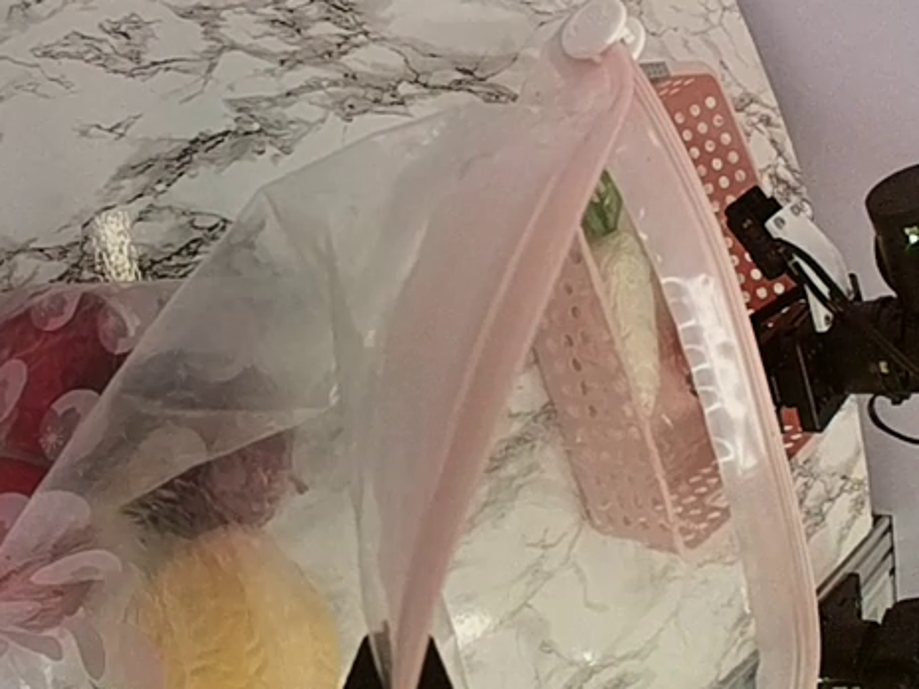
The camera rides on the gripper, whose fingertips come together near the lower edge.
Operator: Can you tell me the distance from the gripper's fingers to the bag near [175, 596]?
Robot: 12.2 centimeters, roughly.
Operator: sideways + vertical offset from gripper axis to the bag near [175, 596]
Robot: Move 6.9 centimeters to the left and 7.1 centimeters down.
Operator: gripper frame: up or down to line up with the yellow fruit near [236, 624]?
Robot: It's down.
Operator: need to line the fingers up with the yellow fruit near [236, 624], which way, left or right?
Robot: I'm going with left.
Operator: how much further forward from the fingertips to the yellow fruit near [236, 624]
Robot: 6.5 centimeters or so.
